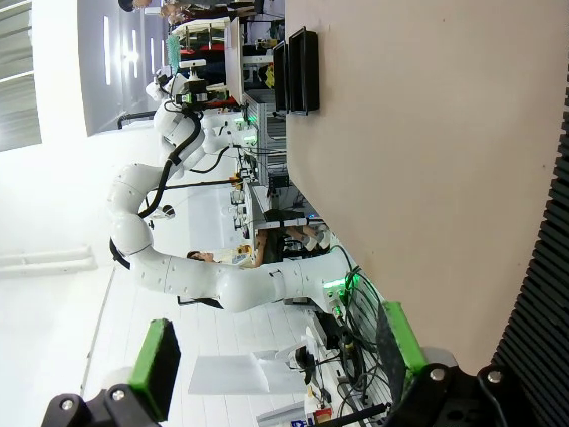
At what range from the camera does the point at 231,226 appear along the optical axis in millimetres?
2794

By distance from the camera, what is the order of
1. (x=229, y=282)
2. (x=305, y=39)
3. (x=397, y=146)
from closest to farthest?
(x=397, y=146)
(x=305, y=39)
(x=229, y=282)

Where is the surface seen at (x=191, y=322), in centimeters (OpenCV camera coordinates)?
(-93.4, 107.4, 343.7)

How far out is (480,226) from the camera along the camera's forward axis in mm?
315

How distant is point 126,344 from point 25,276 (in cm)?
209.3

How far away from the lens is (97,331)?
3.257 m

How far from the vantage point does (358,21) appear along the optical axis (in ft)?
1.659

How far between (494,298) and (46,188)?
453.9cm

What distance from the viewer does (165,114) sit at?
1.026 meters

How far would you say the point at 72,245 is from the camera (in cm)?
401.0

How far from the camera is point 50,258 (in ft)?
13.015

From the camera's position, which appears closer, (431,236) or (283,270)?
(431,236)

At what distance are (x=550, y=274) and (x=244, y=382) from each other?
42.29 inches

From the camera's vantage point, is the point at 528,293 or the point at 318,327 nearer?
the point at 528,293

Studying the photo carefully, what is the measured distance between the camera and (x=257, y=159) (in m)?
2.639

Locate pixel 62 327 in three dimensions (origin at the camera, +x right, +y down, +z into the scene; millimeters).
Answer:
(-2376, 1191, 3254)

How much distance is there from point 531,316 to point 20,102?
14.949 feet

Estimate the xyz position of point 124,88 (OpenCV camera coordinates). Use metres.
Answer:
(-2.467, -1.930, 5.041)

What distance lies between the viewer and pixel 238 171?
2.945 m

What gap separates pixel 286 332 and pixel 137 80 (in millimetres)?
4892

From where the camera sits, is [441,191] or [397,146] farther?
[397,146]

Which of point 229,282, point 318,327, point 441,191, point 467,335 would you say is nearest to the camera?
point 467,335

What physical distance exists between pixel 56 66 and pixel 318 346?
3.849 meters
